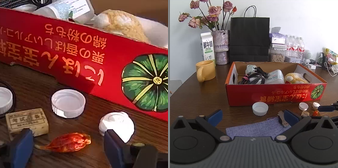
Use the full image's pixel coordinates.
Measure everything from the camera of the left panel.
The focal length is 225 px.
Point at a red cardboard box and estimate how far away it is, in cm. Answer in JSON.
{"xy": [39, 51], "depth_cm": 21.9}
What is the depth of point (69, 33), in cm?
19.2
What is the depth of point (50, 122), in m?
0.189
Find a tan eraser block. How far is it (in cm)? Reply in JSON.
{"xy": [26, 120], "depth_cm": 17.2}
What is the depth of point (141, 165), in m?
0.076
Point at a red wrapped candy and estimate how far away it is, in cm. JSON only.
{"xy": [69, 142], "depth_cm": 15.9}
